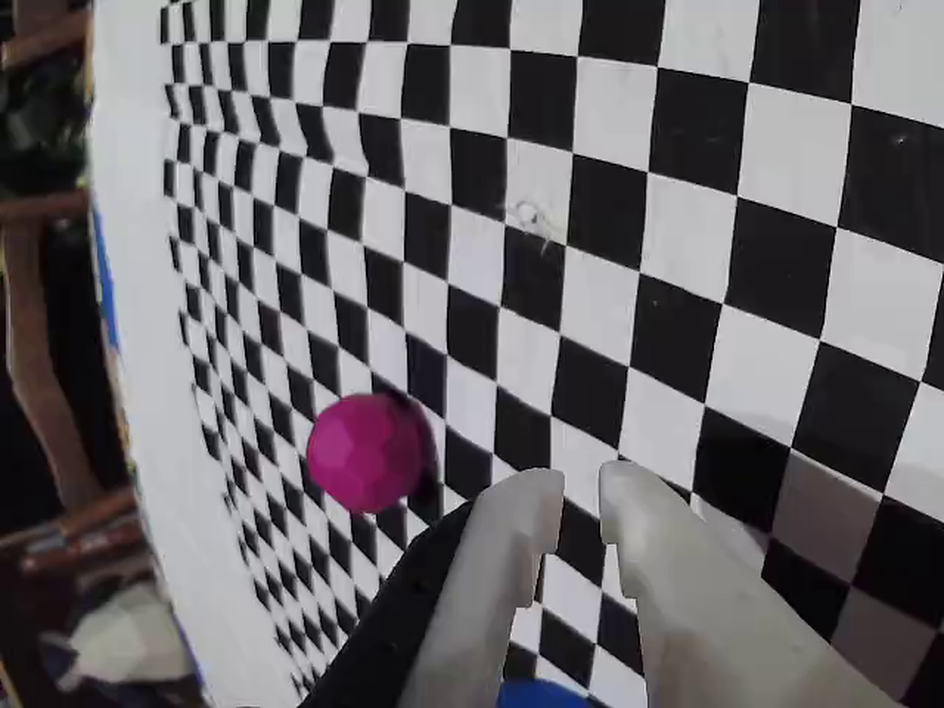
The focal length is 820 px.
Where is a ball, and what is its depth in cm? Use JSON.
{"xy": [366, 450], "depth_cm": 20.9}
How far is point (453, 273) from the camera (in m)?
0.201
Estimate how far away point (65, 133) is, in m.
0.827
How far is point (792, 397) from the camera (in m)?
0.135
